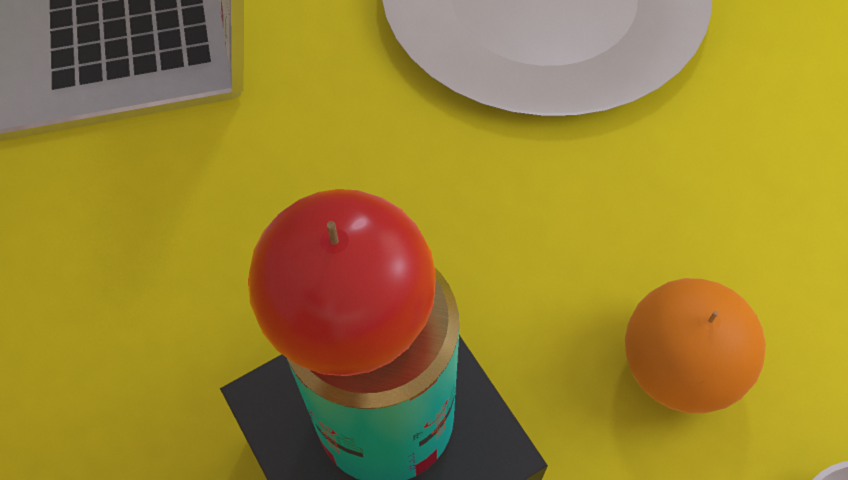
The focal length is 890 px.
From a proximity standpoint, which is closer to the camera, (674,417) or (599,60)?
(674,417)

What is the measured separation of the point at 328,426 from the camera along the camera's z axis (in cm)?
35.1

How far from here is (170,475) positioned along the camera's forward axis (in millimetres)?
504

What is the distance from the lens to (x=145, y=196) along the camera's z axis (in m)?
0.592

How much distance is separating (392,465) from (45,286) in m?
0.294

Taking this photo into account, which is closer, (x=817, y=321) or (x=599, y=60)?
(x=817, y=321)

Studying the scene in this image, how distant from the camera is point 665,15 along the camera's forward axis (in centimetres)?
64.9

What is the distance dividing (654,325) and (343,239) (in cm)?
25.7

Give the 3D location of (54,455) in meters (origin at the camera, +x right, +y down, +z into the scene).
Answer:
(-0.212, 0.124, 0.510)

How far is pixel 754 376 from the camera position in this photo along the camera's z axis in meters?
0.476

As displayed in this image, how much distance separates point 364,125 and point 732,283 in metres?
0.265

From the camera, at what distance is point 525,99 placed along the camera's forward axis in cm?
61.1

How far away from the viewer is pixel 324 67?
0.643 m

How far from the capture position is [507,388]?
526 millimetres

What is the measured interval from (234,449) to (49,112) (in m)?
0.275

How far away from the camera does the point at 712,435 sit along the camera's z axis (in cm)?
51.1

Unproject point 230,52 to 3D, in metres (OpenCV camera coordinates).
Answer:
(-0.130, -0.126, 0.596)

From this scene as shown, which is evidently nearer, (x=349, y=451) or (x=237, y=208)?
(x=349, y=451)

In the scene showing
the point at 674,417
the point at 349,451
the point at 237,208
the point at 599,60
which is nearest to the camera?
the point at 349,451

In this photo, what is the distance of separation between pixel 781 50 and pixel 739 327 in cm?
27.0

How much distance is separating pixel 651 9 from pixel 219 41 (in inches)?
12.46

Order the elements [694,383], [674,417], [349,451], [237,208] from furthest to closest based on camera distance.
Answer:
1. [237,208]
2. [674,417]
3. [694,383]
4. [349,451]

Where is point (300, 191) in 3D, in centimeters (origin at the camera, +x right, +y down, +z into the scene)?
(-8.2, -3.2, 59.3)
